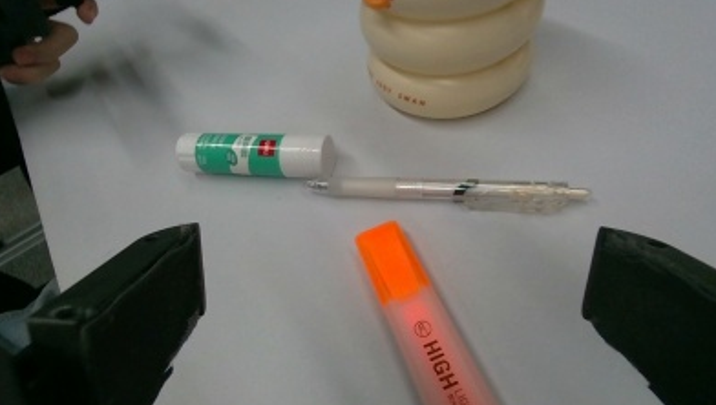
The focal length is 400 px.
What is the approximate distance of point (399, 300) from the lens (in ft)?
0.56

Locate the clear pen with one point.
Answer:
(453,190)

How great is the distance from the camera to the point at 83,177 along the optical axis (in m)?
0.28

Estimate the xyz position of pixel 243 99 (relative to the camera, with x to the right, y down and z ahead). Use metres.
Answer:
(-0.085, -0.077, 0.295)

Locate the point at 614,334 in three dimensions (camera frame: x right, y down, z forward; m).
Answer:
(0.052, 0.027, 0.080)

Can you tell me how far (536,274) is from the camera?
180 millimetres

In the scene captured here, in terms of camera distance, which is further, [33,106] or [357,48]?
[33,106]

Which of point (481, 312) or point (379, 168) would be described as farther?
point (379, 168)

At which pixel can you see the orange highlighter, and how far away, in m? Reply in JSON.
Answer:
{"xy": [431, 340], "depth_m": 0.160}

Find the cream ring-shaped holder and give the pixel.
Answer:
(453, 51)

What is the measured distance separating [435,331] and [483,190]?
0.08 m

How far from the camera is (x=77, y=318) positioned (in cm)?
5.3

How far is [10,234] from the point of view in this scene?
1207mm

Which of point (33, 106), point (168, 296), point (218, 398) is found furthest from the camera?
point (33, 106)

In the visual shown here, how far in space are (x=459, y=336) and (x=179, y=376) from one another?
12.8cm

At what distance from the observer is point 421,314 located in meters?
0.17

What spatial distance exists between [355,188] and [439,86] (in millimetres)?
73

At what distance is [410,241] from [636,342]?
129mm

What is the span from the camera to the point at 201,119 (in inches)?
11.47

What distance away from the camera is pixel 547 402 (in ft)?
0.49
